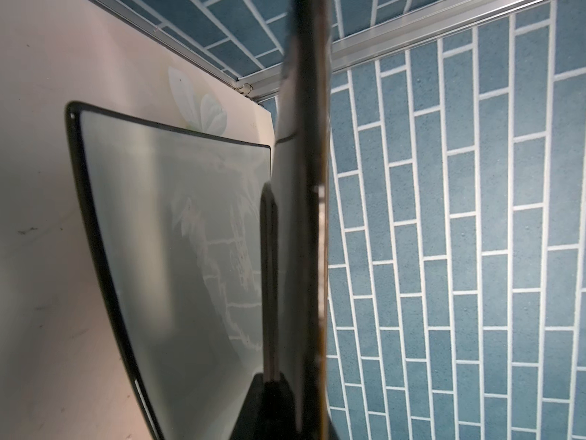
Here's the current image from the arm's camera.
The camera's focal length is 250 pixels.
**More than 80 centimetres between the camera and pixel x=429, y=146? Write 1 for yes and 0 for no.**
0

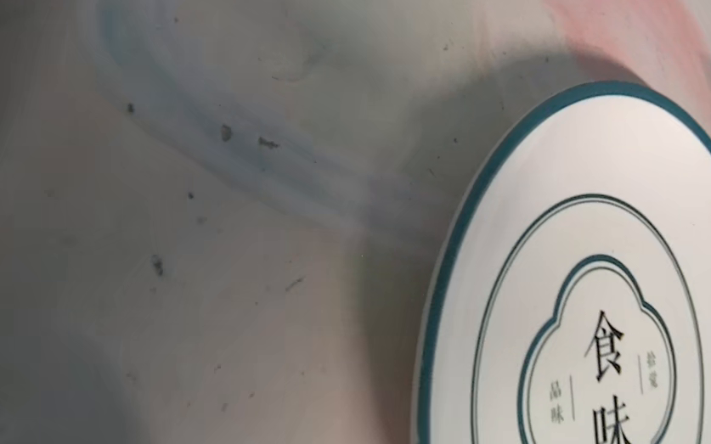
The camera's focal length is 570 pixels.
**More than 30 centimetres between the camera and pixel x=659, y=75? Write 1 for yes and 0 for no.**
0

